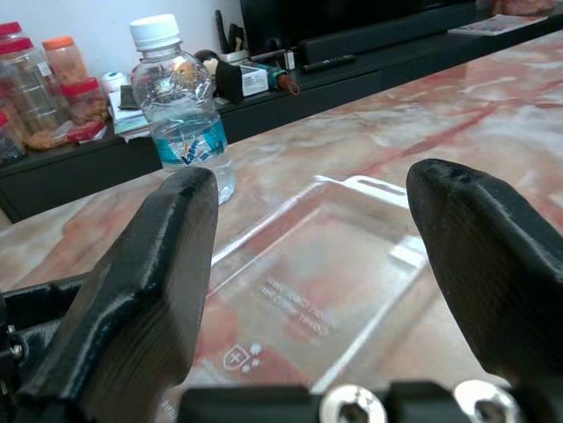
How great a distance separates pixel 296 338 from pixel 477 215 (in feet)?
0.408

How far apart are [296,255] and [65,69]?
1007mm

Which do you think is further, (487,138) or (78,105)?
(78,105)

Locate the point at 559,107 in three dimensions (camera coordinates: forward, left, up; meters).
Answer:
(0.327, -0.257, 0.088)

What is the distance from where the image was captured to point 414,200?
0.313 ft

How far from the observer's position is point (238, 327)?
0.594ft

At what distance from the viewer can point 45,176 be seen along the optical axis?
0.869m

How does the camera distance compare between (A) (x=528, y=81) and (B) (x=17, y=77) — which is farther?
(B) (x=17, y=77)

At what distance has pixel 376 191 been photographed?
259 millimetres

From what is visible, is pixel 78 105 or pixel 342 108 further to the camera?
pixel 78 105

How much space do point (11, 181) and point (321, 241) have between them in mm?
919

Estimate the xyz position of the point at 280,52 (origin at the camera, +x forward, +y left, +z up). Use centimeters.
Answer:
(117.9, 0.4, 49.8)

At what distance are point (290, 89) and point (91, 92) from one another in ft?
1.849

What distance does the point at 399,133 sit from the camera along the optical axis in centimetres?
33.5

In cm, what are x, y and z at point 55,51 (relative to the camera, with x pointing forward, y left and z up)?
(92.2, 58.7, 39.1)

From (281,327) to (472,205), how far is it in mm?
130

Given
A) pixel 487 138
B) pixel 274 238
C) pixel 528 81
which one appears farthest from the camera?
pixel 528 81

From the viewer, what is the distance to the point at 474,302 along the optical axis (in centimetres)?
7.0

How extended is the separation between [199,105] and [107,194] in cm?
15.3

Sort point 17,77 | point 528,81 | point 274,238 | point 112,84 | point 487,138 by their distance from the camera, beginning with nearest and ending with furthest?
point 274,238 → point 487,138 → point 528,81 → point 17,77 → point 112,84

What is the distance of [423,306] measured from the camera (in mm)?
172

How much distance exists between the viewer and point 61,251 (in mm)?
264

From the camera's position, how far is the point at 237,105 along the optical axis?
97.3cm
